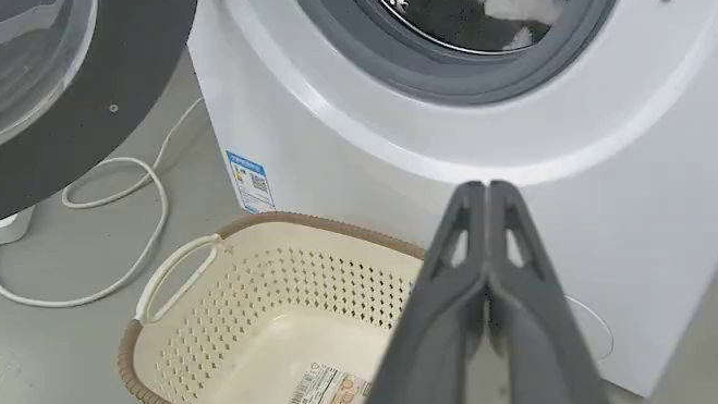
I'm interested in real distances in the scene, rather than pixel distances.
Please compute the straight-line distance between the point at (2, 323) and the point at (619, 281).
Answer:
76.2 cm
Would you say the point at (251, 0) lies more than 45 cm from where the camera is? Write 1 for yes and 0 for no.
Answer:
1
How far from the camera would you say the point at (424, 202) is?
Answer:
56.9 cm
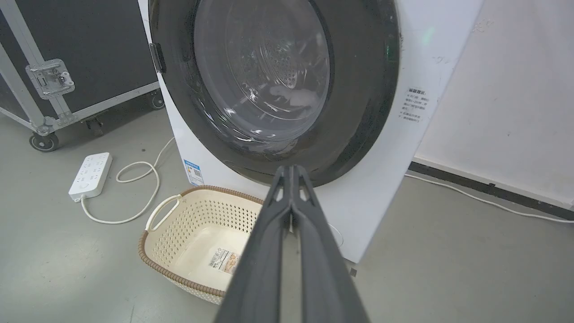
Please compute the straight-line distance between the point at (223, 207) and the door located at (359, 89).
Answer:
49.6 cm
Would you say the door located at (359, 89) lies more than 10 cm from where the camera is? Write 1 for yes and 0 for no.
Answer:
1
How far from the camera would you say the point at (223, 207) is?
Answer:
63.5 cm
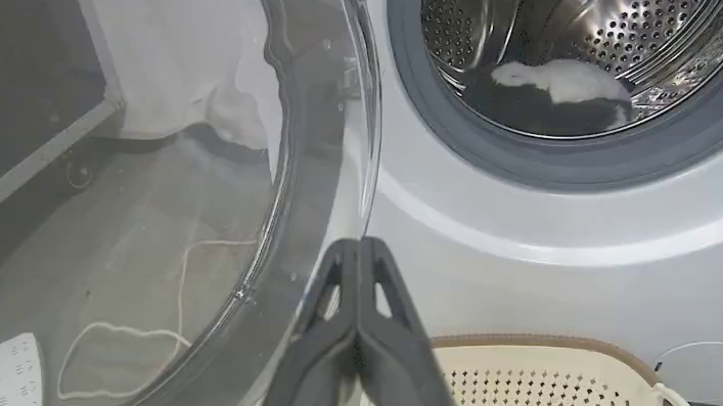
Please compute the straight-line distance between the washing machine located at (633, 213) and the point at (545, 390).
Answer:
23.2 cm
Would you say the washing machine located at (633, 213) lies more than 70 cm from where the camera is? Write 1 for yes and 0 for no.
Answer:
0
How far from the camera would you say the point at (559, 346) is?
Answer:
54.3 cm
